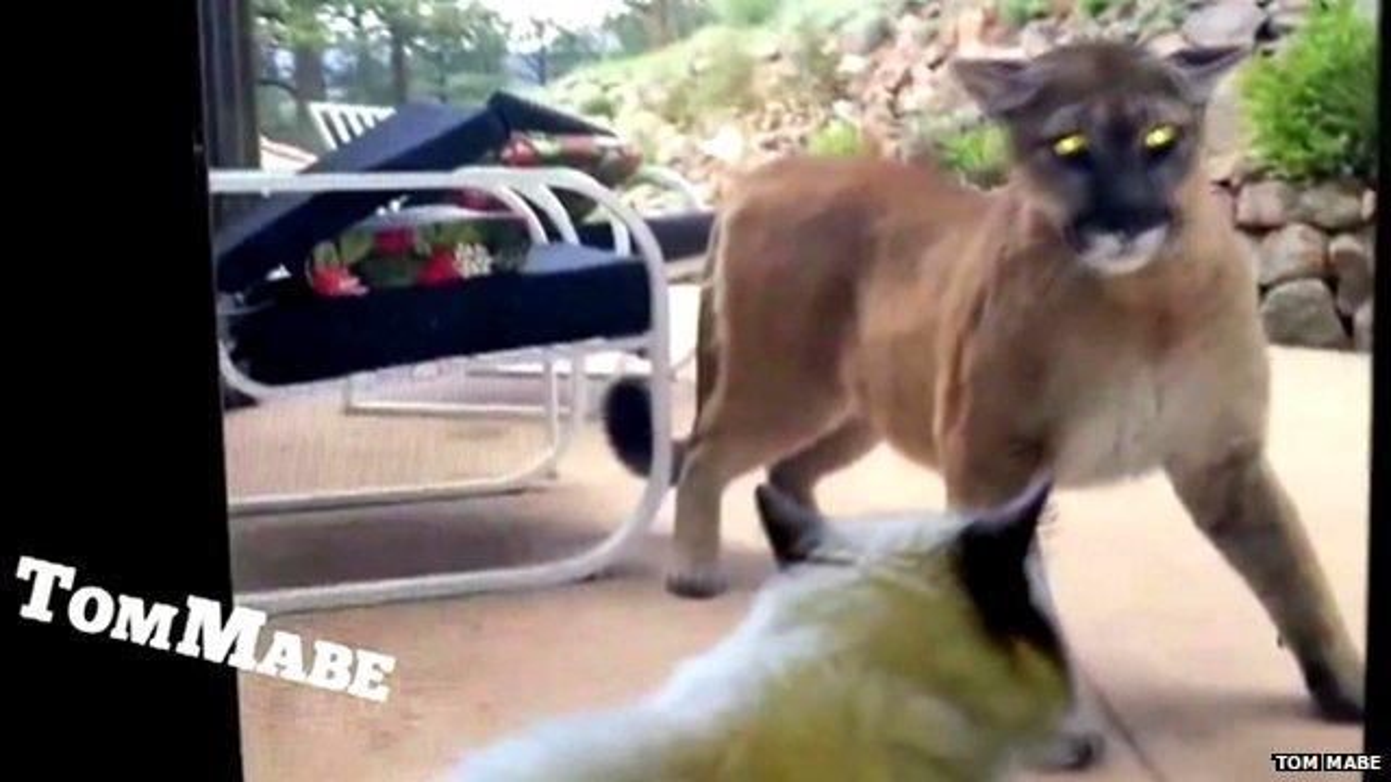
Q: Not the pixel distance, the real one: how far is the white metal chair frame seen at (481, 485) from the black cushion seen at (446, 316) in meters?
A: 0.23 m.
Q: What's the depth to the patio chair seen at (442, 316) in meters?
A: 3.46 m.
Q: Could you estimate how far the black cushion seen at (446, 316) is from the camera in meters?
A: 3.46 m.
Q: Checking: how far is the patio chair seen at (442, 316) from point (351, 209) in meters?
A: 0.20 m.
